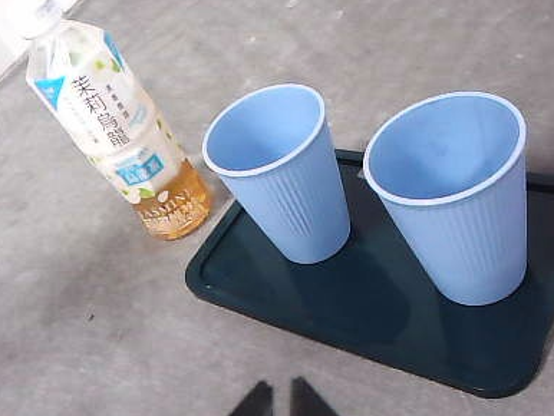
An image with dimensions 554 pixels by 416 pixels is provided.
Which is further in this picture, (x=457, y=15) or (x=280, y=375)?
(x=457, y=15)

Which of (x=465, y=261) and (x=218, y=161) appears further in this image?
(x=218, y=161)

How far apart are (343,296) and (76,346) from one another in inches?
8.64

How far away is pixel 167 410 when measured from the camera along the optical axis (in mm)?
427

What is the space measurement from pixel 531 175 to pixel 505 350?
0.134m

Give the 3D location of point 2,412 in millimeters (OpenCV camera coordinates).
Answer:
(-208, 155, 484)

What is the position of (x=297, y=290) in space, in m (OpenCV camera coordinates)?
(0.015, 0.058, 0.451)

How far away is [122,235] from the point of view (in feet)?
1.888

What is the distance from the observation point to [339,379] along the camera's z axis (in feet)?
1.291

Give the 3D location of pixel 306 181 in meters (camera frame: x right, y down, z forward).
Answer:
(0.018, -0.016, 0.403)

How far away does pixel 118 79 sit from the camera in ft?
1.493

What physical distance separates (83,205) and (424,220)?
401mm

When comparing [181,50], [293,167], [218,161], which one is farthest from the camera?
[181,50]

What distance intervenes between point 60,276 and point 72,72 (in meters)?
0.209

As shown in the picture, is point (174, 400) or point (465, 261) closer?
point (465, 261)

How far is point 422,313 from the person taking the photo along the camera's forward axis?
0.399 meters

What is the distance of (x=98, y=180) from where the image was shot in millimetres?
650

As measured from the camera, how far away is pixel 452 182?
15.54 inches

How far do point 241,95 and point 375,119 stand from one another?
0.531 feet

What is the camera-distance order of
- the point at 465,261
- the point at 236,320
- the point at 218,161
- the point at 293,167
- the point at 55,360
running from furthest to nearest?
the point at 55,360
the point at 236,320
the point at 218,161
the point at 293,167
the point at 465,261

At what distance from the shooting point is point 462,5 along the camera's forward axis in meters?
0.609

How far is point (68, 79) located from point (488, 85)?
318mm

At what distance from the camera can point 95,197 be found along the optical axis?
0.633 m
